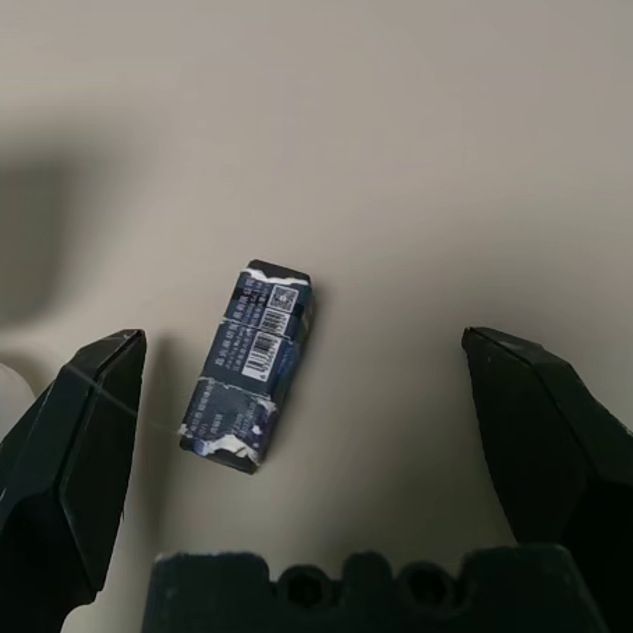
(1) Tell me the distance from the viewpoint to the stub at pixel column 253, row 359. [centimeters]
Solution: 11.7 centimeters
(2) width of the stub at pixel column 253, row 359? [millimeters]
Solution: 18 millimeters
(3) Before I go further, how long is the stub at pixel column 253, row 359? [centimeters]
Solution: 4.5 centimeters
